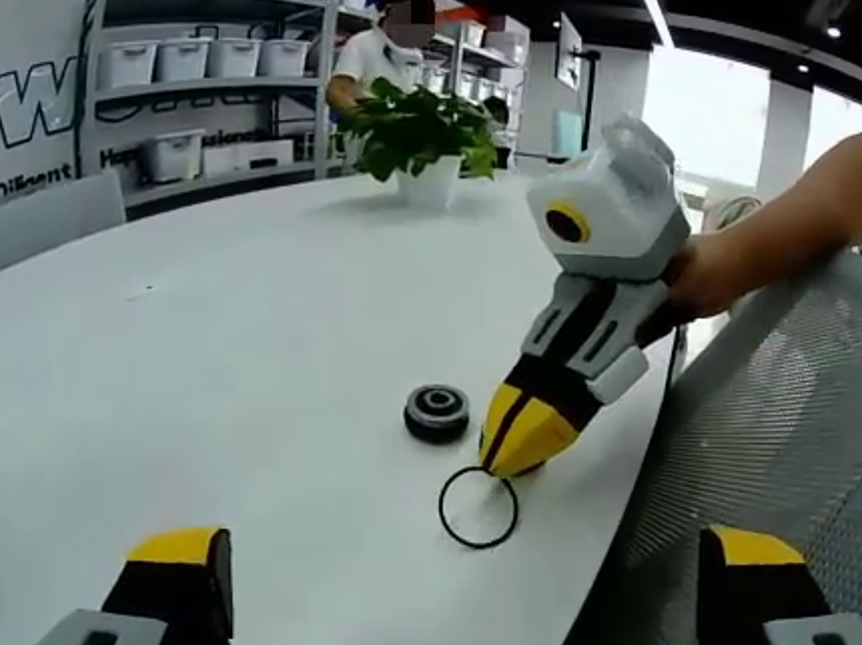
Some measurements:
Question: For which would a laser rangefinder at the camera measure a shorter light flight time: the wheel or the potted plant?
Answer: the wheel

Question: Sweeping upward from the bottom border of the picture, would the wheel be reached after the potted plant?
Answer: no

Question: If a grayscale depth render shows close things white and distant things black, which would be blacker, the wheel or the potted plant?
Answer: the potted plant

